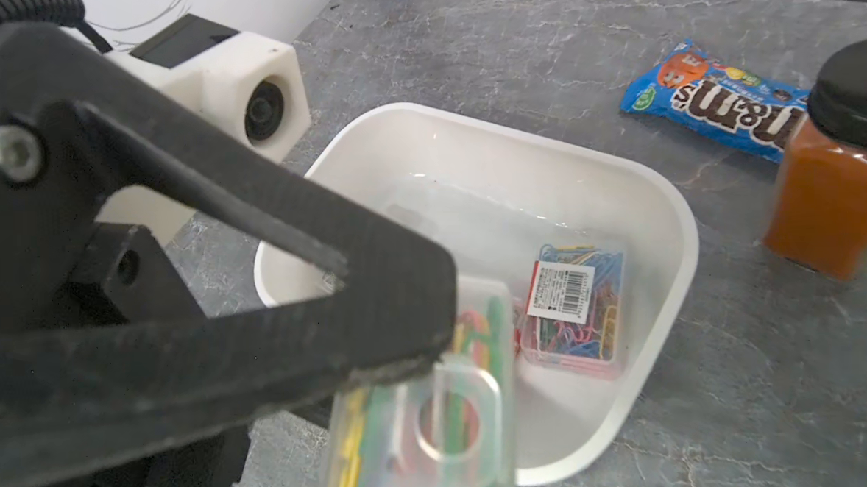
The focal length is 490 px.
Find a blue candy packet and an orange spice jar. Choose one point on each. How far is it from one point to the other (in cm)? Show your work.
Blue candy packet: pixel (717, 109), depth ≈ 30.1 cm
Orange spice jar: pixel (853, 186), depth ≈ 19.9 cm
Gap in the image plane ≈ 5.3 cm
Depth gap = 30.1 − 19.9 = 10.2 cm
Distance = √(gap in the image plane² + depth gap²) = √(5.3² + 10.2²) = 11.5 cm
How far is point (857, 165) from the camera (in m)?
0.192
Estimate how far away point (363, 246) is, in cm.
7.1
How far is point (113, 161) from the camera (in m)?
0.081
